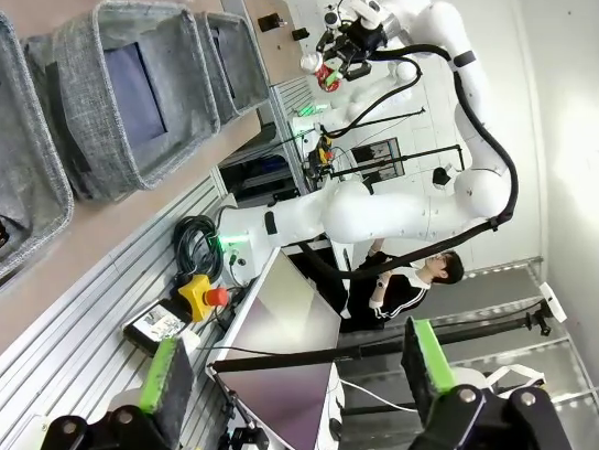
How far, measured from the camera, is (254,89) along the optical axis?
37.86 inches

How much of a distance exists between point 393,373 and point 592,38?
2894mm

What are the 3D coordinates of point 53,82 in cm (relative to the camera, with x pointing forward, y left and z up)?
(34.8, 25.8, 15.3)

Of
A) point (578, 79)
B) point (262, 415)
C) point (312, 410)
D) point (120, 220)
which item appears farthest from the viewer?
point (578, 79)

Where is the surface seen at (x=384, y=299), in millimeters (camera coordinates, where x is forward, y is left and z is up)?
(2629, -580, -499)

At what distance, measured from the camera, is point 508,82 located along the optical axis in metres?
2.849

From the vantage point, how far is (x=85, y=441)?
0.263ft

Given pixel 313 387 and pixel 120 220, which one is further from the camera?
pixel 313 387

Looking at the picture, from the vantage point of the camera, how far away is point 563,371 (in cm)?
241.6

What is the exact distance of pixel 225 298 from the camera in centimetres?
81.1

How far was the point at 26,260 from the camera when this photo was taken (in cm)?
26.9

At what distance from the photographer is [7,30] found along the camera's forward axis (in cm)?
26.0

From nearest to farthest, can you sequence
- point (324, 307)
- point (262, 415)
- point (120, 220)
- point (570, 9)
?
point (120, 220), point (262, 415), point (324, 307), point (570, 9)

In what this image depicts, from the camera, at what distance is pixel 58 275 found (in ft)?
1.231

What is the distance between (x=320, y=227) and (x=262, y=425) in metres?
0.480

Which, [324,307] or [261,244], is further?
[324,307]

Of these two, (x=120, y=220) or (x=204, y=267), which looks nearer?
(x=120, y=220)

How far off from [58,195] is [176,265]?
51.4cm

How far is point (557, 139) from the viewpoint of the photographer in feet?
8.608

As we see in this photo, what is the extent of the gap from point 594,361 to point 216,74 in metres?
3.172

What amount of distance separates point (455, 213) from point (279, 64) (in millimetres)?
1575

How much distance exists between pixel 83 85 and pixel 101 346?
415mm

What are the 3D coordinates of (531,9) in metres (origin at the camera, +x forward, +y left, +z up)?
(2.338, -1.761, 1.619)
